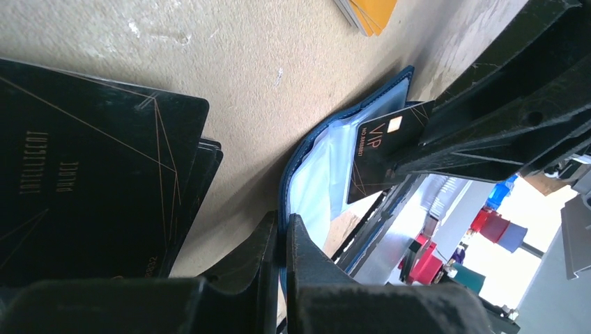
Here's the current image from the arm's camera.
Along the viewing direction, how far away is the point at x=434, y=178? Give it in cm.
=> 57.6 cm.
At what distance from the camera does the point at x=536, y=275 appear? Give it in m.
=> 2.435 m.
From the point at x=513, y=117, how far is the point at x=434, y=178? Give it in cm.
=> 44.0 cm.
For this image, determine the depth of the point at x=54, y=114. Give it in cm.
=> 6.0 cm.
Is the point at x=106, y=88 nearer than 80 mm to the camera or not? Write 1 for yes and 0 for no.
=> 1
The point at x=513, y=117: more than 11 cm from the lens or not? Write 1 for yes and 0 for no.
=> 1
